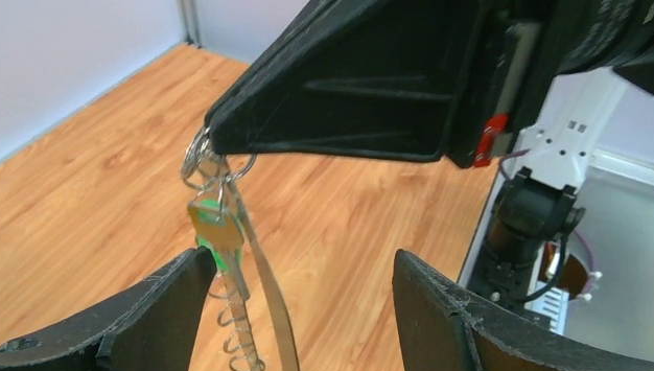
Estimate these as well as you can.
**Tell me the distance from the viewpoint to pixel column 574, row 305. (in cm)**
57.1 centimeters.

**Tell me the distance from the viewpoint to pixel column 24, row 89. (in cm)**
71.5 centimeters.

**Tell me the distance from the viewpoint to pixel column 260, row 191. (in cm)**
68.1 centimeters.

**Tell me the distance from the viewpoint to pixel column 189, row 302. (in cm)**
12.5 centimeters.

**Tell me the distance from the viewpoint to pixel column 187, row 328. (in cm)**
12.1 centimeters.

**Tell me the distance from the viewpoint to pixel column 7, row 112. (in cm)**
69.9 centimeters.

